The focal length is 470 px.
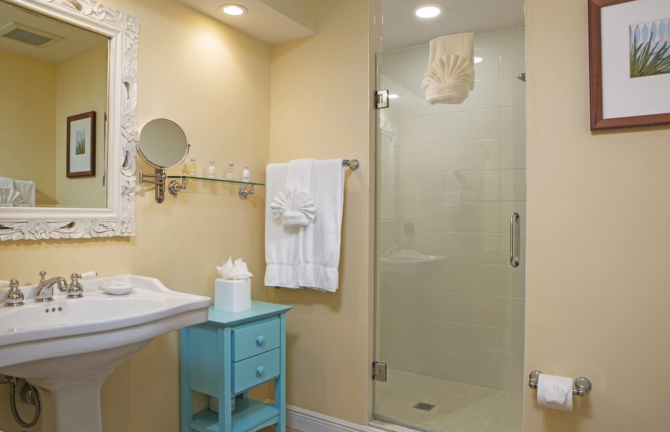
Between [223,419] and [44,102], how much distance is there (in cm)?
137

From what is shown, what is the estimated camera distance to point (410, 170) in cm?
227

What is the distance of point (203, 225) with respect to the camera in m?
2.25

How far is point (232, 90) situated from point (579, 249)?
174cm

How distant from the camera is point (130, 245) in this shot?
193cm

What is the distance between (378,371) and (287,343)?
20.7 inches

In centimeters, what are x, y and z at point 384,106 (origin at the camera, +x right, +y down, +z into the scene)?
(24, -53, 232)

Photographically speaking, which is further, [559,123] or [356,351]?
[356,351]

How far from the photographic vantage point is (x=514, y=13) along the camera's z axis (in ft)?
6.72

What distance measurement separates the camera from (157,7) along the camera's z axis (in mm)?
2039

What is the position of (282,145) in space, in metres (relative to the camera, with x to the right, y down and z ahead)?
(-0.29, -0.39, 2.60)

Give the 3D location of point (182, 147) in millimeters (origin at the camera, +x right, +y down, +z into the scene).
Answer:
(-661, -298, 2057)

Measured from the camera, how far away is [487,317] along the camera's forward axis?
211 cm

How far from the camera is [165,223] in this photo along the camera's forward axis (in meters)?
2.07

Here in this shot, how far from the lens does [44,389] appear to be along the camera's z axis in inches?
57.6

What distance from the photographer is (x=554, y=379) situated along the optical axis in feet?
5.66

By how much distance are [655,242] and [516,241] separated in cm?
50

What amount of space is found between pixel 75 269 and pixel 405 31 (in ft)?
6.01

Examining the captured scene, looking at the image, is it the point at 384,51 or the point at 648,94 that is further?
the point at 384,51

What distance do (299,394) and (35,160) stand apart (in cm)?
164
